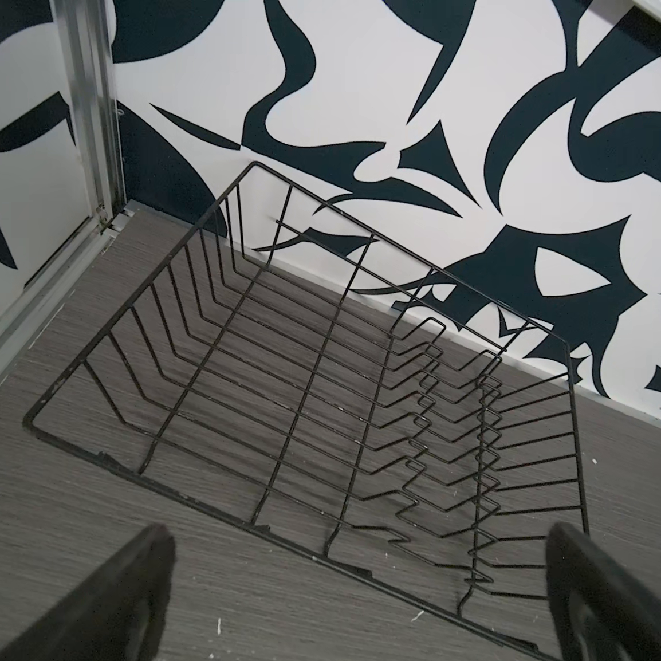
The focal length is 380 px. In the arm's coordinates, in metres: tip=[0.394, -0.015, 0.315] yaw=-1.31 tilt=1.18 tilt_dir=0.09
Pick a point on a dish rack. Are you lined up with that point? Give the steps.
Dish rack: pixel (338, 421)
Where the gripper would land if lowered straight down: (216, 623)
Gap right in the image ≈ 0.100 m
Gap up in the image ≈ 0.180 m
Image right, in the arm's axes = (cos(yaw), sin(yaw)) = (cos(-1.31), sin(-1.31)) = (0.258, -0.966)
Image up, in the arm's axes = (-sin(yaw), cos(yaw)) = (0.966, 0.258)
Move = gap right * image right + gap up * image up = 0.100 * (0.258, -0.966) + 0.180 * (0.966, 0.258) = (0.200, -0.050) m
Goal = tip + move = (0.394, -0.015) + (0.200, -0.050) = (0.594, -0.065) m
Length of the move = sqrt(0.200^2 + (-0.050)^2) = 0.206 m
Lined up (within 0.02 m)? 0.206 >= 0.02, so no
